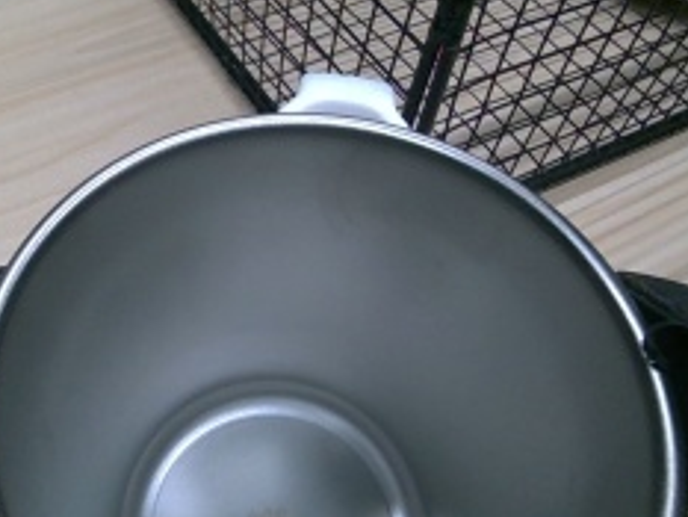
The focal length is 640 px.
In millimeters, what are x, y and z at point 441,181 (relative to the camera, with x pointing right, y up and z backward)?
(13, 11, -95)

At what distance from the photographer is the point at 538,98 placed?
0.895ft

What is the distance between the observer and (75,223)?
81mm

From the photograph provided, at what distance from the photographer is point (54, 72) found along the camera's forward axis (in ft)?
0.814

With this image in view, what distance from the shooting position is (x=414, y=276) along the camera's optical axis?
0.336 ft

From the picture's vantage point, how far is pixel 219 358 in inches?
4.31

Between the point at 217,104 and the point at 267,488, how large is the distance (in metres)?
0.175

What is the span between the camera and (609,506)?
0.084 metres

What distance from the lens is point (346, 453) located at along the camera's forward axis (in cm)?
11.6

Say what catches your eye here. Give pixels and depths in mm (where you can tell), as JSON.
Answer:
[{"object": "mug", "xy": [279, 429], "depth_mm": 116}, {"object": "wire basket", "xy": [518, 45]}]

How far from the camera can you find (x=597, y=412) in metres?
0.089

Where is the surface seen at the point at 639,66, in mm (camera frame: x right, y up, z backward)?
(124, 82, -293)

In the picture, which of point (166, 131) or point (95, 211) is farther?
point (166, 131)

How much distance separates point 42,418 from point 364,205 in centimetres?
5.5

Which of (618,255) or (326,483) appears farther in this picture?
(618,255)

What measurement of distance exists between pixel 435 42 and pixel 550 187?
0.118 m

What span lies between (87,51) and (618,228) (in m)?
0.217

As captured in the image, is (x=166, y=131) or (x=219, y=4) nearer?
(x=166, y=131)
